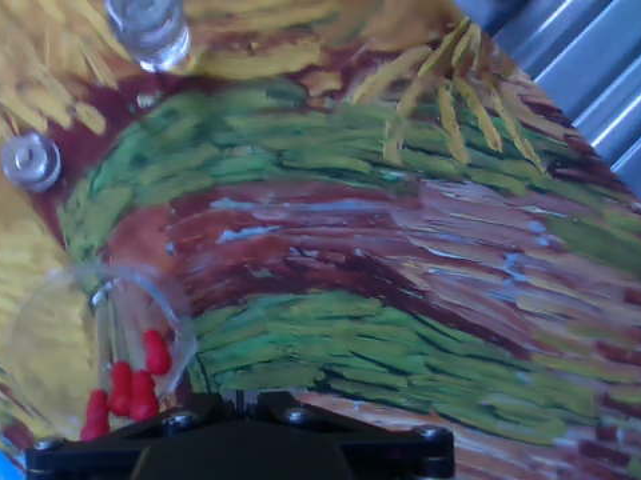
A gripper closing on the cap needs an opening of about 1.5 in.
The estimated depth of the red bulbs from the camera is 11.6 in.
From the viewpoint of this photo, the vial is 13.4 in away.
